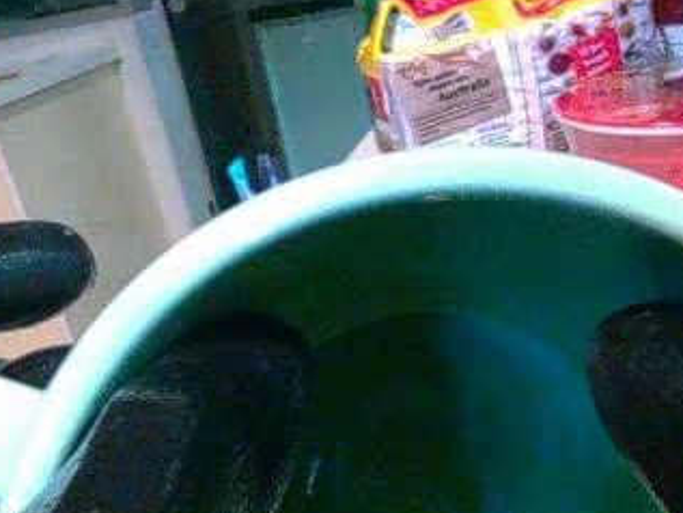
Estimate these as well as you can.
Input: If you measured straight from the pale green mug at (408,205) to point (281,475) with a ruler, what would you get in m?
Output: 0.032m.
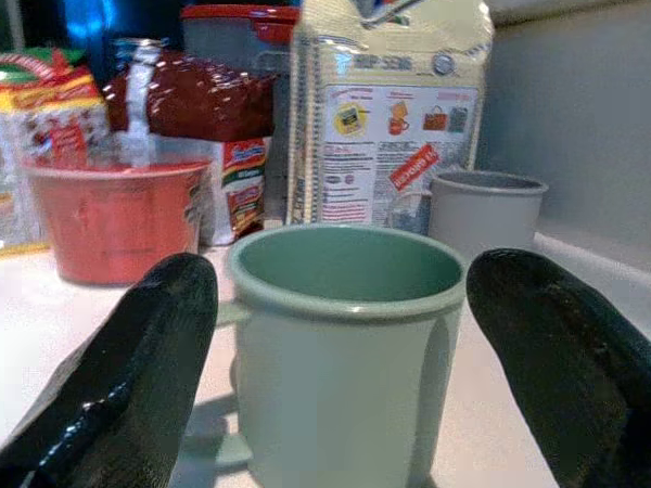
Input: If you measured straight from the upright green mug at (343,354) to point (12,153) with a ruler, what would you get in m?
Output: 0.348m.
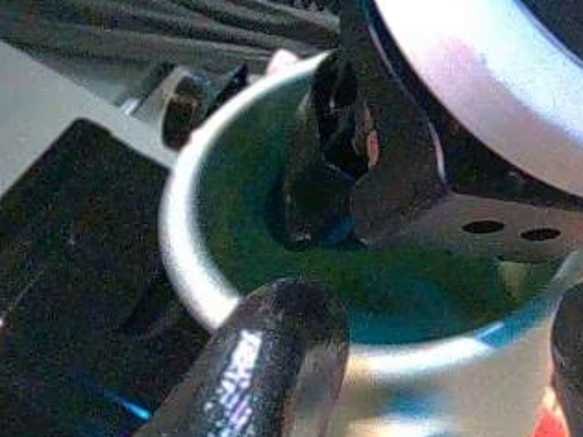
Input: If you measured straight from point (23,334) to point (446,102) with a ruler, what would you get in m?
Output: 0.632m.
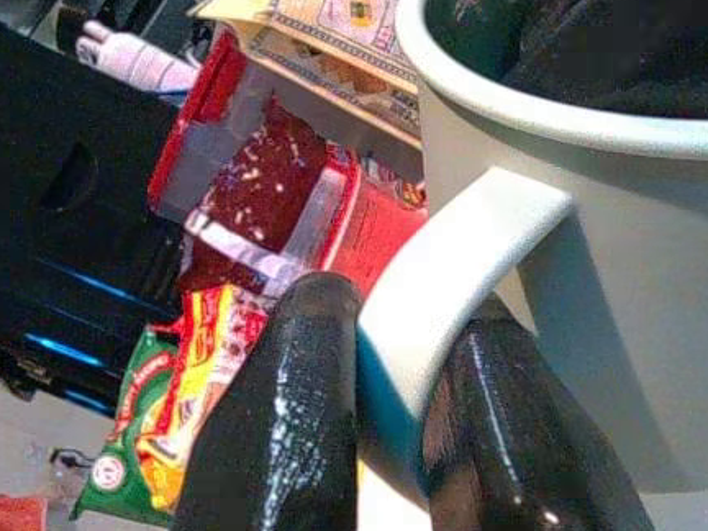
Input: If you measured straight from point (182,444) to the mint green mug at (653,287) with a ruler, what would you get in m?
Output: 0.372m.
